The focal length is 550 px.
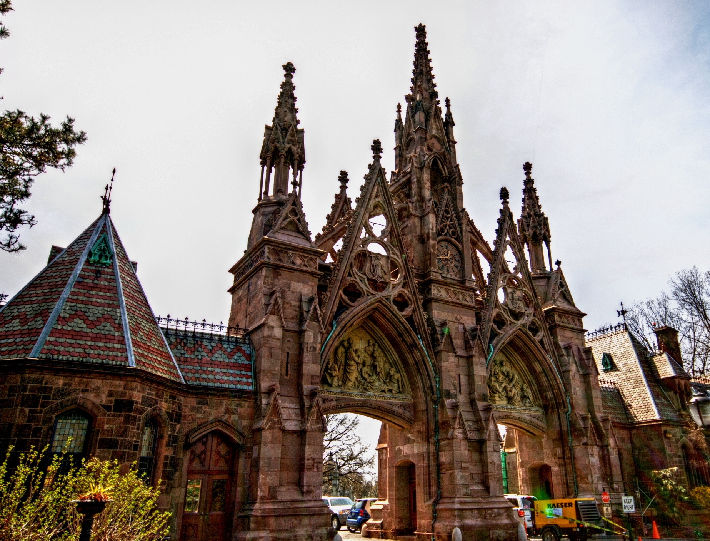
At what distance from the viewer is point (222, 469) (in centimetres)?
1553

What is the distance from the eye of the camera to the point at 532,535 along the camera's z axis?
72.1 feet

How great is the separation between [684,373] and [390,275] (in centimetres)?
1729

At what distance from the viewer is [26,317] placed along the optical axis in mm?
13733

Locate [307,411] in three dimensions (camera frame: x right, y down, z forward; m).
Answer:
(-1.40, 4.13, 16.14)

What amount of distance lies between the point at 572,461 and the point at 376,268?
11198 mm

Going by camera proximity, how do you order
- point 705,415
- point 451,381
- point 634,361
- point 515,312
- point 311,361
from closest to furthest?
1. point 705,415
2. point 311,361
3. point 451,381
4. point 515,312
5. point 634,361

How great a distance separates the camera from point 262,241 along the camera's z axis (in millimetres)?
17836

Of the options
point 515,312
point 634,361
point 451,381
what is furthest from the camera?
point 634,361

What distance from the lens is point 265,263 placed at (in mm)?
17526

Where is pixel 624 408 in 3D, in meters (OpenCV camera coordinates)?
(13.20, 6.75, 27.10)

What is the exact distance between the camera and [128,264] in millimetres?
16871

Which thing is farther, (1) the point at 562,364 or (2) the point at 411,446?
(1) the point at 562,364

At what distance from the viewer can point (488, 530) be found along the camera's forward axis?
18100 mm

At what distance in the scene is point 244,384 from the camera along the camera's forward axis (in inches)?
640

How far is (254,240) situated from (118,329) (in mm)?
6372

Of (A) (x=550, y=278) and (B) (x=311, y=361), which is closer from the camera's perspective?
(B) (x=311, y=361)

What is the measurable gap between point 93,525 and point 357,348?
11129mm

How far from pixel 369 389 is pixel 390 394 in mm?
942

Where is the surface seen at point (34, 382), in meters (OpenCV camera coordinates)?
(-7.21, 2.51, 12.38)

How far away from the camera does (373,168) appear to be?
859 inches

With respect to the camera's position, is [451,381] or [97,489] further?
[451,381]

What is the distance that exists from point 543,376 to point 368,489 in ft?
183
